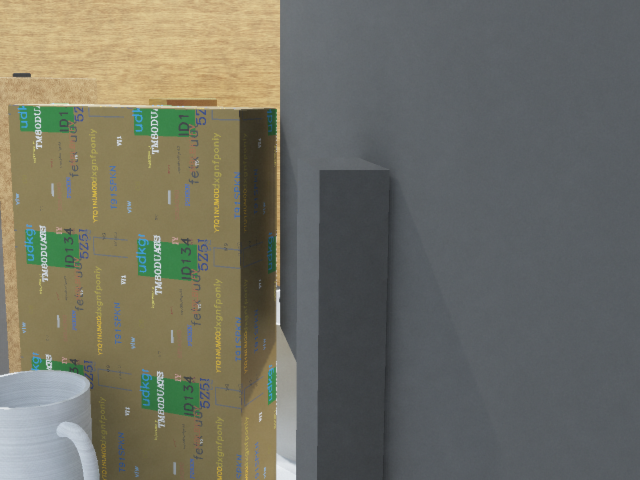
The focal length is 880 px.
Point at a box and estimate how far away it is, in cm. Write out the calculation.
Location: (154, 279)
Edges: (17, 292), (276, 292)
Apparent span = 276 - 17 = 259 px
Real span ~ 20.3 cm
Distance = focal length * real span / apparent span = 880 * 20.3 / 259 = 69.0 cm
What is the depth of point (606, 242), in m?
0.159
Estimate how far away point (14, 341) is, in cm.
329.2
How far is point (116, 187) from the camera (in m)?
0.631
